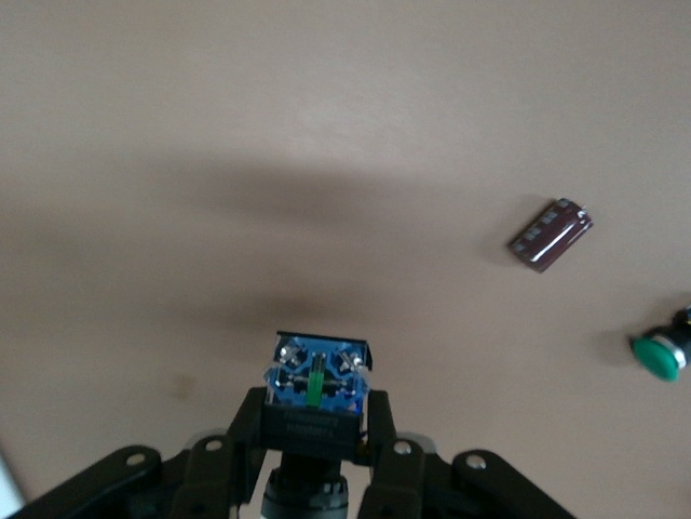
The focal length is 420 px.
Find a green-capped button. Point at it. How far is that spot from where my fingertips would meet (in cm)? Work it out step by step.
Where the fingertips would meet: pixel (320, 413), depth ~ 16.4 cm
Green-capped button: pixel (653, 356), depth ~ 33.0 cm
Ahead = object depth - fingertip depth = 33.0 - 16.4 = 16.6 cm
Right of the fingertips ~ 25.5 cm
Down from the fingertips ~ 1.6 cm
Straight-line distance = sqrt(ahead**2 + right**2 + down**2) = sqrt(16.6**2 + 25.5**2 + 1.6**2) = 30.5 cm
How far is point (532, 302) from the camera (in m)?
0.34
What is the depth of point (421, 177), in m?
0.31
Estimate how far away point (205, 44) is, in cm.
28.2
